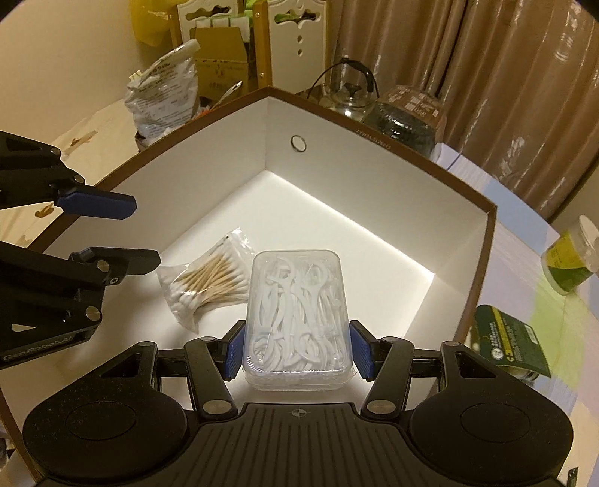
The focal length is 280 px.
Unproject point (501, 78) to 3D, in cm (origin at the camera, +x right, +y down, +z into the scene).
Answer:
(89.2, -79.1, 78.7)

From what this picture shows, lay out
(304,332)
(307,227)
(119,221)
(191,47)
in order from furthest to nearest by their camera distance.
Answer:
1. (191,47)
2. (307,227)
3. (119,221)
4. (304,332)

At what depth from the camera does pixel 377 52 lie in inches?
41.66

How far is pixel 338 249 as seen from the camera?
0.292 m

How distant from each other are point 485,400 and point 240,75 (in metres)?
0.995

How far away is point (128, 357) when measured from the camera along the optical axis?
0.241 feet

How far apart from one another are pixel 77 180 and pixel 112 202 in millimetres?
29

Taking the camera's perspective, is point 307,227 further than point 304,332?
Yes

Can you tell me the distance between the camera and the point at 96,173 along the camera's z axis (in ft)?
2.427

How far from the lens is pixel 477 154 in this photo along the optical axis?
3.736ft

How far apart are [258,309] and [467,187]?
19.0 cm

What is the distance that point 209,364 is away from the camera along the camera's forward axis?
0.077 m

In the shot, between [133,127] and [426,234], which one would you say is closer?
[426,234]

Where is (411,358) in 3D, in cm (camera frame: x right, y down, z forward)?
(3.6, 3.2, 8.0)

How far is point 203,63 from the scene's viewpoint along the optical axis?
787 millimetres

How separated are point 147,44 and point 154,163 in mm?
1254

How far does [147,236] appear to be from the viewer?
9.20 inches

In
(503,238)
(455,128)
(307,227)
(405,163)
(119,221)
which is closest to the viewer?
(119,221)

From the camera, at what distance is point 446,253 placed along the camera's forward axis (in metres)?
0.251

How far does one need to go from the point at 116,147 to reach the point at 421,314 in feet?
3.547

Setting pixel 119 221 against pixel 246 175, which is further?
pixel 246 175

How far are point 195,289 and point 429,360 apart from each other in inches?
7.86

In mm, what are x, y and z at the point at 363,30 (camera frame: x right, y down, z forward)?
(323, -1124, 1009)
